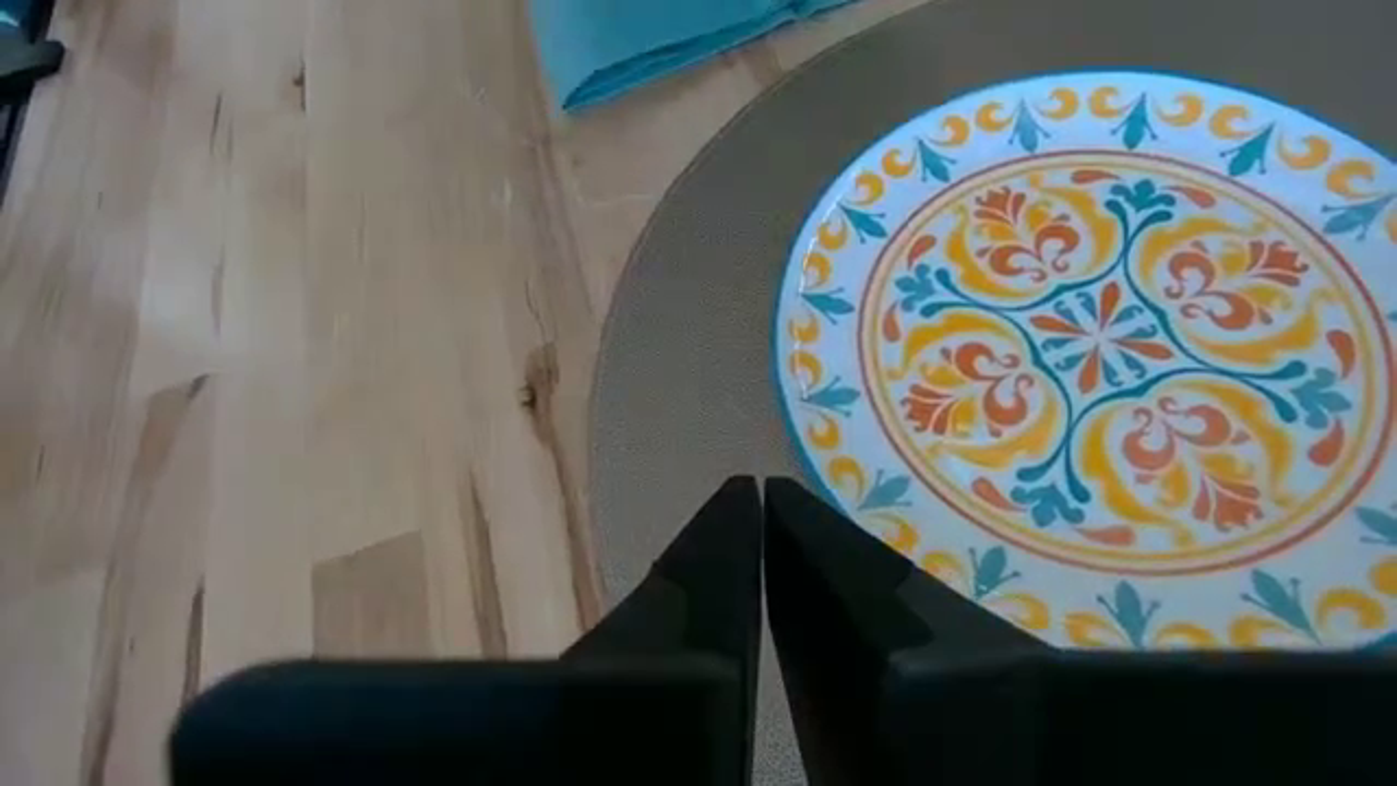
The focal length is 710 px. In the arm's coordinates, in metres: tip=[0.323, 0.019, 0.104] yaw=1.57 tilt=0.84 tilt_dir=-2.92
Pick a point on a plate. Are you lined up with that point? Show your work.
Plate: at (1088, 302)
Spot straight below the gripper: (824, 618)
Offset right in the picture: about 0.092 m
Offset up in the picture: about 0.095 m
Picture right, in the arm's axes = (cos(yaw), sin(yaw)) = (cos(1.57), sin(1.57)) = (0.001, 1.000)
Picture up, in the arm's axes = (-sin(yaw), cos(yaw)) = (-1.000, 0.001)
Move = offset right * picture right + offset up * picture up = 0.092 * (0.001, 1.000) + 0.095 * (-1.000, 0.001) = (-0.095, 0.092) m
Target = tip + move = (0.323, 0.019) + (-0.095, 0.092) = (0.228, 0.111) m
Distance to move = sqrt((-0.095)^2 + 0.092^2) = 0.132 m
Lined up (within 0.02 m)? 0.132 >= 0.02, so no
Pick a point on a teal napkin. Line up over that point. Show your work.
Teal napkin: at (614, 42)
Spot straight below the gripper: (824, 618)
Offset right in the picture: about -0.078 m
Offset up in the picture: about 0.266 m
Picture right, in the arm's axes = (cos(yaw), sin(yaw)) = (cos(1.57), sin(1.57)) = (0.001, 1.000)
Picture up, in the arm's axes = (-sin(yaw), cos(yaw)) = (-1.000, 0.001)
Move = offset right * picture right + offset up * picture up = -0.078 * (0.001, 1.000) + 0.266 * (-1.000, 0.001) = (-0.266, -0.078) m
Target = tip + move = (0.323, 0.019) + (-0.266, -0.078) = (0.057, -0.059) m
Distance to move = sqrt((-0.266)^2 + (-0.078)^2) = 0.277 m
Lined up already (within 0.02 m)? 0.277 >= 0.02, so no
